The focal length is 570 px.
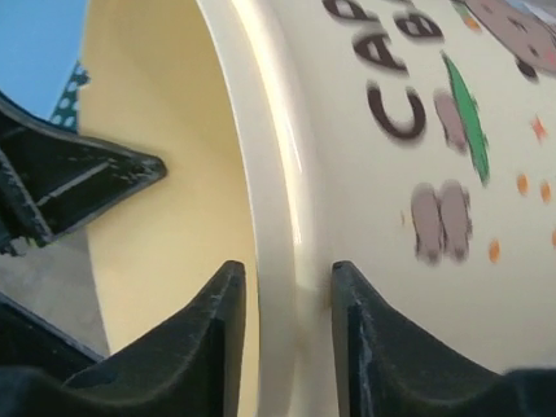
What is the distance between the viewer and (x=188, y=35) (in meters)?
0.29

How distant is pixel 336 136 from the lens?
157 millimetres

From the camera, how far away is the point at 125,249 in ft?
1.14

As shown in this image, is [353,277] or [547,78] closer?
[353,277]

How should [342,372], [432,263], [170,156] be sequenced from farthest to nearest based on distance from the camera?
[170,156]
[432,263]
[342,372]

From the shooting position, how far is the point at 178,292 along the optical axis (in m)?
0.34

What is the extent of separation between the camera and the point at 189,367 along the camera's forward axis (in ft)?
0.26

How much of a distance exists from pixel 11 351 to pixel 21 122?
0.33m

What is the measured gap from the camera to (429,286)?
17.4 centimetres

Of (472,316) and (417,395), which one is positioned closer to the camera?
(417,395)

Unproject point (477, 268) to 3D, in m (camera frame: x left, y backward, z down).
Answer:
(-0.066, -0.185, 0.020)

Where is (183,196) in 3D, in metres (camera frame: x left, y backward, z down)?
(0.060, -0.360, -0.008)

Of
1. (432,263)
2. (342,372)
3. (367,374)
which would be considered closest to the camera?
(367,374)

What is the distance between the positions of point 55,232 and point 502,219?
23.9cm

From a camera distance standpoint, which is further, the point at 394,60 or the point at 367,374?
the point at 394,60

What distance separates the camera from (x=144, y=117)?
0.33m

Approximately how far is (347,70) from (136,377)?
0.391 ft

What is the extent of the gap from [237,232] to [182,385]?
283 millimetres

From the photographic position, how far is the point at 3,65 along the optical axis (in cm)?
55.7

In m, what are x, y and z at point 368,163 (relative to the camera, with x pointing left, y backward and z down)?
(-0.026, -0.161, -0.013)

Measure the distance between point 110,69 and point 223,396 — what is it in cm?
24.2

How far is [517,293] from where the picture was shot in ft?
0.66
